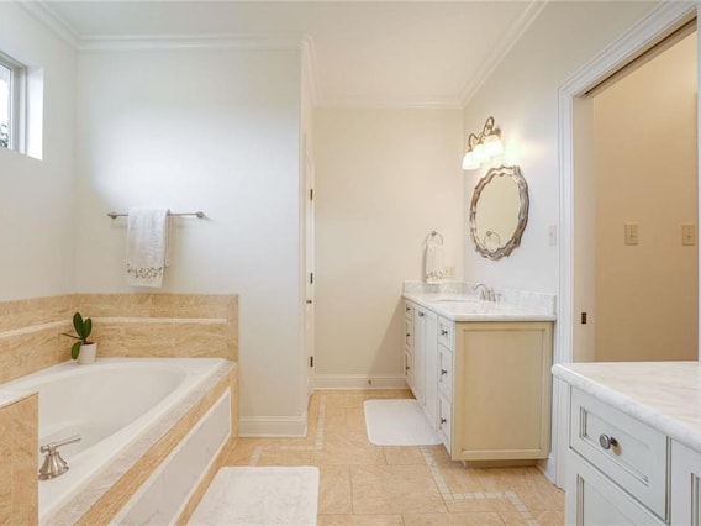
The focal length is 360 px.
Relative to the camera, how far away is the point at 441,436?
83.5 inches

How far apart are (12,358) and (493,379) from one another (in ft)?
8.34

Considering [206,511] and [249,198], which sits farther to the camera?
[249,198]

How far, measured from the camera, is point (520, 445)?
1.92 metres

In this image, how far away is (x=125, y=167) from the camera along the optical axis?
2.36m

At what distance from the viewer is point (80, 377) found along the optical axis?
2.07 meters

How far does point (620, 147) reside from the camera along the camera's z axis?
2.16 metres

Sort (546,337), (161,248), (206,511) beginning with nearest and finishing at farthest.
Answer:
1. (206,511)
2. (546,337)
3. (161,248)

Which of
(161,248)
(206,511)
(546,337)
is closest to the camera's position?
(206,511)

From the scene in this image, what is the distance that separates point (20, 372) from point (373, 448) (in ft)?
6.61

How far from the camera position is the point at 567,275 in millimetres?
1792

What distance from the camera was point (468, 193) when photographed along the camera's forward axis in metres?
3.11

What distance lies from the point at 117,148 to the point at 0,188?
693 millimetres

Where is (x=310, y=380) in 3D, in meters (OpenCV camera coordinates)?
(-0.34, 0.99, 3.04)

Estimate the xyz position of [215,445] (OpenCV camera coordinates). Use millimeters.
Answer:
(-717, 965, 1911)

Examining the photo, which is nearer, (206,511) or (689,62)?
(206,511)

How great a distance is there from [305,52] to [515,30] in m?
1.33

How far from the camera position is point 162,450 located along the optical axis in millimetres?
1352

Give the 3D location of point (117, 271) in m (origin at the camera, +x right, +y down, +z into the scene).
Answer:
(-1.54, 0.05, 2.37)

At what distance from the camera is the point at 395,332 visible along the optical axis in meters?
3.23

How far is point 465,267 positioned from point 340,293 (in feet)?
3.70

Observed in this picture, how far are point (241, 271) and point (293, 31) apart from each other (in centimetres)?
155

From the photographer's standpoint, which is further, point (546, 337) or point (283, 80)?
point (283, 80)
